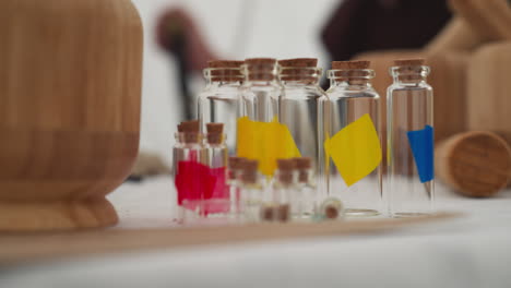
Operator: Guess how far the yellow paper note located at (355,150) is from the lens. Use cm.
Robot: 49.0 centimetres
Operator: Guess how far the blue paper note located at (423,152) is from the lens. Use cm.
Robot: 49.0 centimetres
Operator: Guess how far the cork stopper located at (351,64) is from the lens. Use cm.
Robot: 49.1 centimetres
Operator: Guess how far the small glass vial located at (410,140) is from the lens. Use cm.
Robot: 49.6 centimetres
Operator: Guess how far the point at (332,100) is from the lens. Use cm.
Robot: 50.0 centimetres
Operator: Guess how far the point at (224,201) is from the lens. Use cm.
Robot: 46.2 centimetres
